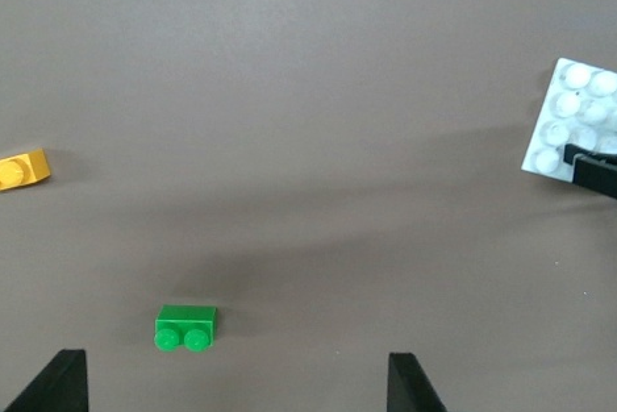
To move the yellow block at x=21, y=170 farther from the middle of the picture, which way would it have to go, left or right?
left

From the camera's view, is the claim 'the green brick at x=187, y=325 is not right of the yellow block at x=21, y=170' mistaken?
yes

